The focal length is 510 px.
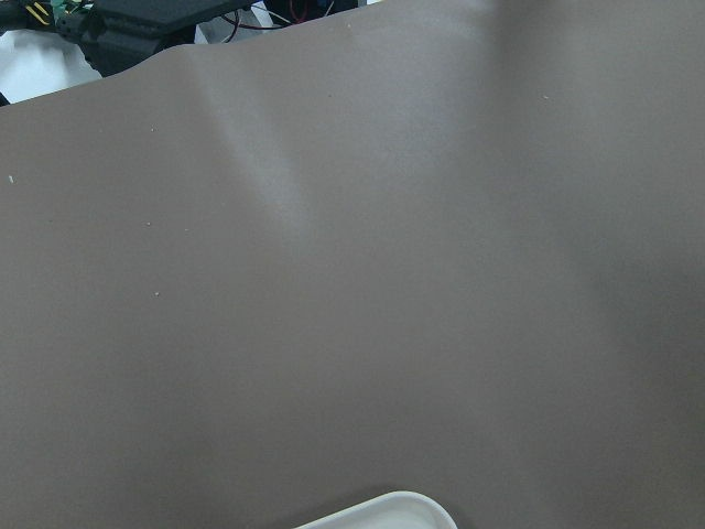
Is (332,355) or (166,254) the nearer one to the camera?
(332,355)

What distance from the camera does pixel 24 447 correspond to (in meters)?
0.326

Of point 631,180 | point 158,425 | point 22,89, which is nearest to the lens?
point 158,425

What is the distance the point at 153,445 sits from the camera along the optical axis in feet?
1.079

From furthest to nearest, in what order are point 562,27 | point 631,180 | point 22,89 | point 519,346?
point 22,89 > point 562,27 > point 631,180 > point 519,346

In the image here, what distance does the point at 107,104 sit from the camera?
1.408 ft

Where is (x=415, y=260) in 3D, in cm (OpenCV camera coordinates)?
(4.7, -0.5, 38.3)

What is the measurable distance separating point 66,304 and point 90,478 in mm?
121

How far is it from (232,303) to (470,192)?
202 mm

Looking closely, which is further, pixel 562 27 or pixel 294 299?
pixel 562 27

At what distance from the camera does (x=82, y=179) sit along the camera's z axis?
40.2cm

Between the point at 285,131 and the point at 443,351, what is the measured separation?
0.715ft

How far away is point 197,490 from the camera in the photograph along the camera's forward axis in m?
0.319

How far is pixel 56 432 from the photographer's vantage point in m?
0.330

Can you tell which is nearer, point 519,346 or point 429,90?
point 519,346

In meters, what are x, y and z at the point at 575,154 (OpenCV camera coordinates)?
(0.183, -0.093, 0.422)

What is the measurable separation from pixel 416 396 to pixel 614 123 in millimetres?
289

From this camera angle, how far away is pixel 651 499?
32.4cm

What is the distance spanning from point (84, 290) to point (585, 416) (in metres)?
0.359

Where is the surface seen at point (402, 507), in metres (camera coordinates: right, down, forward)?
(0.030, 0.147, 0.315)

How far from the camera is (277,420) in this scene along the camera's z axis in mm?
337

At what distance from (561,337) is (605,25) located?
31.1 centimetres

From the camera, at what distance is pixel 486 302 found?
37.2cm
